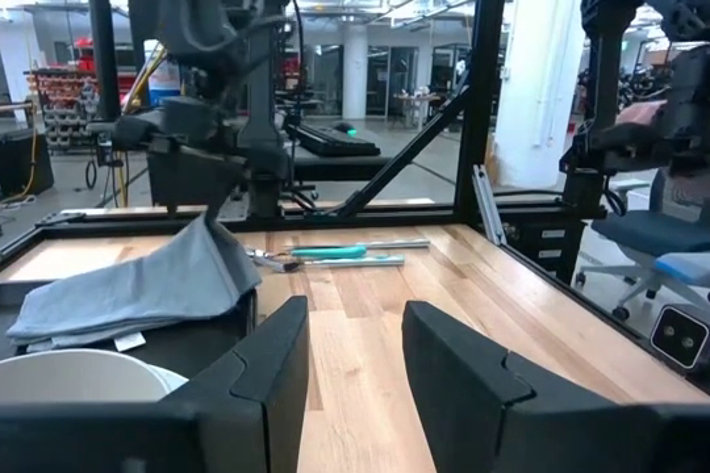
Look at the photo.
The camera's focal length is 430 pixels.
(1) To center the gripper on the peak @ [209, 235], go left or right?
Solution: left
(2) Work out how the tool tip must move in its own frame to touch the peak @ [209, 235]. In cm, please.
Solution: left: 13.3, down: 10.3 and forward: 35.3
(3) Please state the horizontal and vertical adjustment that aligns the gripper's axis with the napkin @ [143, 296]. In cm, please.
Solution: left: 19.9 and down: 15.8
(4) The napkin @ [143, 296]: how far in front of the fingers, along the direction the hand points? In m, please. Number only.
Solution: 0.313
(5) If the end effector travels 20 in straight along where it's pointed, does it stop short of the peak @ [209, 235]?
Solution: No.
